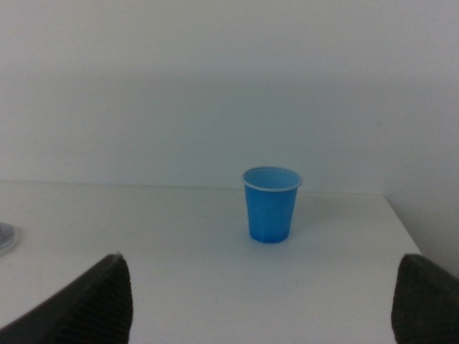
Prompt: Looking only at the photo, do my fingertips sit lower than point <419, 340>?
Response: No

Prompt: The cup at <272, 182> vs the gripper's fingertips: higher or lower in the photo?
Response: Higher

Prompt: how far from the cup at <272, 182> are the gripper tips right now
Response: About 41.2 cm

